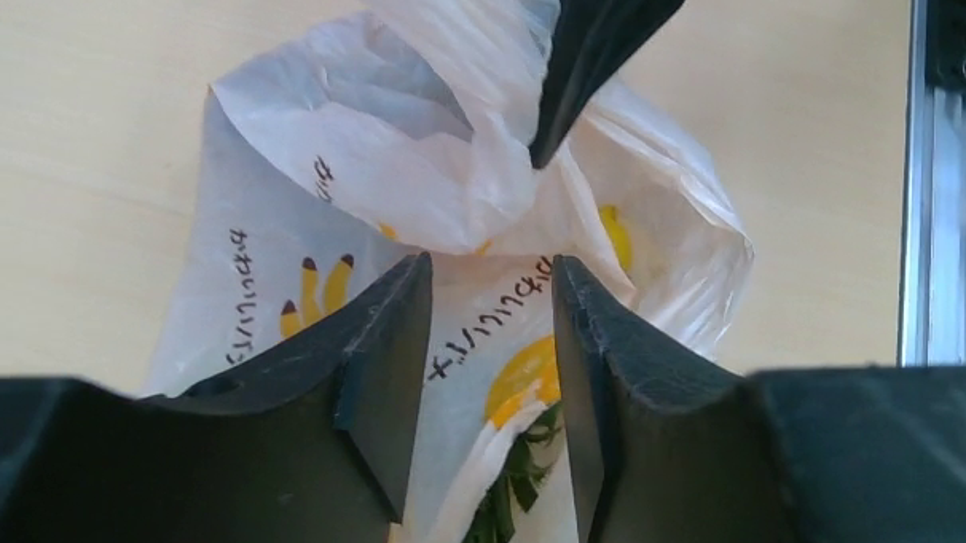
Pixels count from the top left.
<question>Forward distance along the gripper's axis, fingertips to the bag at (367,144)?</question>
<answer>That'd be 8cm.</answer>
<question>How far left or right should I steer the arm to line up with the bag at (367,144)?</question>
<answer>Approximately 5cm to the left.</answer>
